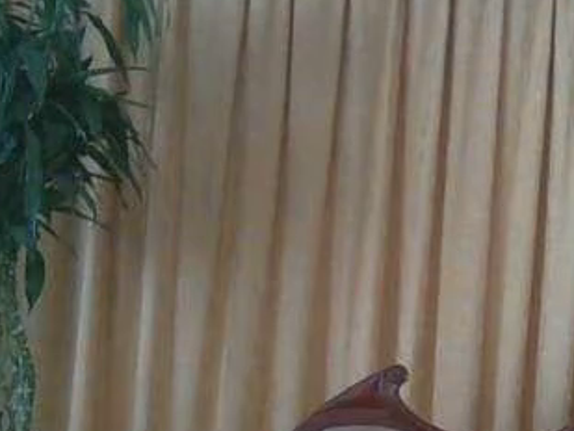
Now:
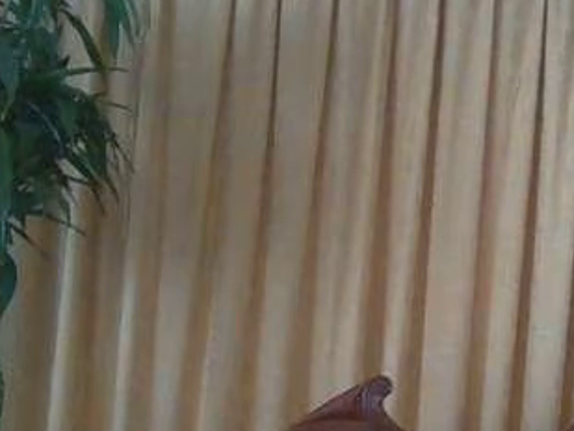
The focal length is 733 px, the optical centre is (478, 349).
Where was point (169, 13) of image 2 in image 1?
[186, 11]
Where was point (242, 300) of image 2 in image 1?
[260, 291]
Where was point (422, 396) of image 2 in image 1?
[437, 384]
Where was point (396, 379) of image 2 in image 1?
[412, 368]
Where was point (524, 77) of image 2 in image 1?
[534, 69]
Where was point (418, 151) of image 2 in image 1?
[430, 144]
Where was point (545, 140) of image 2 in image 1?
[554, 131]
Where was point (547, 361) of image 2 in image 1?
[557, 349]
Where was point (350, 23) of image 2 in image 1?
[362, 18]
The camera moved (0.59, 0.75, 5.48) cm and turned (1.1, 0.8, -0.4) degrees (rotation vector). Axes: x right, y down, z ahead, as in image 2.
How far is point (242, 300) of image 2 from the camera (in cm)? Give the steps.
In image 1: (260, 291)
Lens distortion: small
Corrected for the turn = (260, 291) rotated by (-1.1, -0.8, 0.4) degrees = (249, 303)
Shift in x = 249 - 242 = 7 px, too small to triangulate
Depth by eye ≈ 239.0 cm
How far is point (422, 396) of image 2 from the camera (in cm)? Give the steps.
In image 1: (437, 384)
Lens distortion: small
Corrected for the turn = (437, 384) rotated by (-1.1, -0.8, 0.4) degrees = (426, 398)
Shift in x = 426 - 422 = 4 px, too small to triangulate
Depth by eye ≈ 243.2 cm
